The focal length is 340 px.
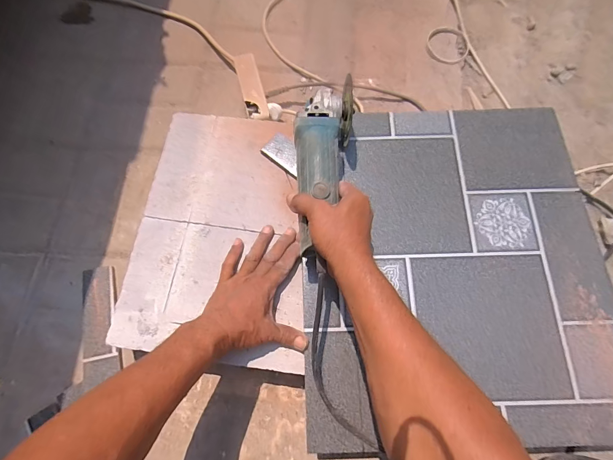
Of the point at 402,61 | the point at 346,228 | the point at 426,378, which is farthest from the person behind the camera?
the point at 402,61

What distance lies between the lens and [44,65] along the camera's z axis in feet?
2.464

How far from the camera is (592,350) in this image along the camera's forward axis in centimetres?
45.3

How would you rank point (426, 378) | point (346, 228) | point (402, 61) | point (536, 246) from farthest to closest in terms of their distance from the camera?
point (402, 61)
point (536, 246)
point (346, 228)
point (426, 378)

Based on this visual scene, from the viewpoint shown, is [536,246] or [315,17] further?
[315,17]

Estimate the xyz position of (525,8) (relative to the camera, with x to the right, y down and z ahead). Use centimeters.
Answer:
(51.6, -52.1, 78.8)

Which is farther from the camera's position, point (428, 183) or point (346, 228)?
point (428, 183)

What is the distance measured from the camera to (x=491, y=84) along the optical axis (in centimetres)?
71.8

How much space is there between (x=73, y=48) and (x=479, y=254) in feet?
3.114

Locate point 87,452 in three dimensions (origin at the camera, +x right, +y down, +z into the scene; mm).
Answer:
(-168, 170, 256)

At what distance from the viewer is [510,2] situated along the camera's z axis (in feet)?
2.618

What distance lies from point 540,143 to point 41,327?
874 mm

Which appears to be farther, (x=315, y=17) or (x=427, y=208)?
(x=315, y=17)

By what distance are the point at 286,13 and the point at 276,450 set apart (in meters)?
0.867

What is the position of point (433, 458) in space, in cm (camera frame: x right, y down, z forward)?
(9.7, 17.3, 25.5)

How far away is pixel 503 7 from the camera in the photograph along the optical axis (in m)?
0.786

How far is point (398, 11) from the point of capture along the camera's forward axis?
766 mm

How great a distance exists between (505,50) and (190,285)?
2.705 ft

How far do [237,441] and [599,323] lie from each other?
546 mm

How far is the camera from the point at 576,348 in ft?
1.487

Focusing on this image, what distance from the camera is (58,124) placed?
2.291 feet

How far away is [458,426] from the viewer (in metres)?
0.254

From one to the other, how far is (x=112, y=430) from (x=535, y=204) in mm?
599
